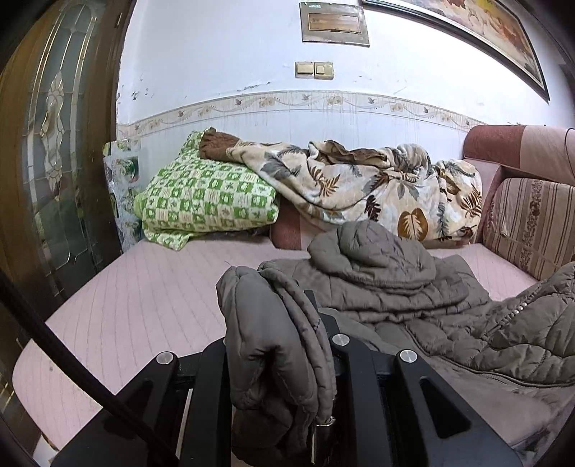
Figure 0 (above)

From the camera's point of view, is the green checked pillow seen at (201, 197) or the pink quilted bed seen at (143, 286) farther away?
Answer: The green checked pillow
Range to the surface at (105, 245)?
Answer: 82.6 centimetres
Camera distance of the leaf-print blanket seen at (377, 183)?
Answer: 68.2 centimetres
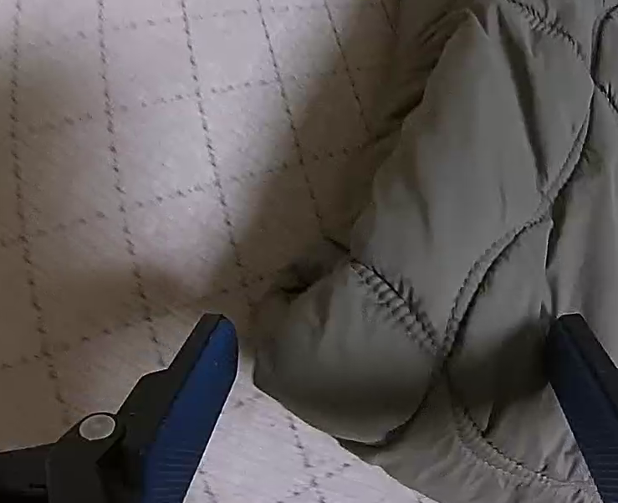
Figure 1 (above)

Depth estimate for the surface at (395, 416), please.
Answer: 11.0 centimetres
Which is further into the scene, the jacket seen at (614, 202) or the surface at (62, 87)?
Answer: The surface at (62, 87)
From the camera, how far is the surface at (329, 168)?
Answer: 19.5 centimetres
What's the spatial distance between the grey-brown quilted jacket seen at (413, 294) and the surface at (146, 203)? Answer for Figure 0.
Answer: 80.6 centimetres
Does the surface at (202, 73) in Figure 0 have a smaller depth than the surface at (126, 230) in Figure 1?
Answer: No
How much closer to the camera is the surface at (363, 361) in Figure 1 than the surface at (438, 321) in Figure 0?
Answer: 19.2 centimetres
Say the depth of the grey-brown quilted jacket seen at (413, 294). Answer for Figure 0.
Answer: 33.4 centimetres
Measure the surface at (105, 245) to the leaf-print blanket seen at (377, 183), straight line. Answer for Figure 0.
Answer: 122.7 centimetres
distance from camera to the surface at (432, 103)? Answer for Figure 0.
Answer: 77.1 centimetres
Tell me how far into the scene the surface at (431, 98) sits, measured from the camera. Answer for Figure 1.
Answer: 12.6 centimetres
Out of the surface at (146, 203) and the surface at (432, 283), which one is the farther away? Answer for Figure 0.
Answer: The surface at (146, 203)
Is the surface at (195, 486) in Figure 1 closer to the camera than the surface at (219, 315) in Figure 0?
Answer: Yes
